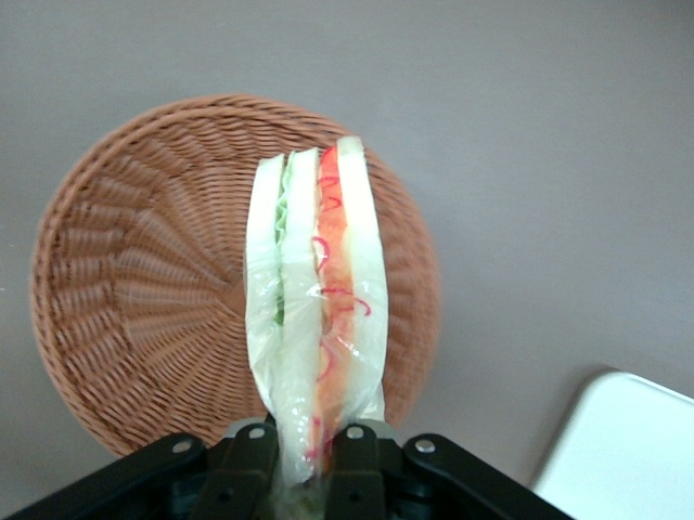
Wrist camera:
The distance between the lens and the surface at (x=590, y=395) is 35.9 centimetres.
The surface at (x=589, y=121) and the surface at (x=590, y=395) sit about 23.0 centimetres from each other.
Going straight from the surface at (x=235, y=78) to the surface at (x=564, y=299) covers 32.6 centimetres.
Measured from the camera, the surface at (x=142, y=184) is 32.0 centimetres away.
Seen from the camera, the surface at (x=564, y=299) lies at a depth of 35.5 centimetres.
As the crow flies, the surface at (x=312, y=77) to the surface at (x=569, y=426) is 36.6 centimetres.
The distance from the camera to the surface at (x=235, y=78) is 33.3 centimetres.
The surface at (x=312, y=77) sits 33.3 centimetres from the camera.
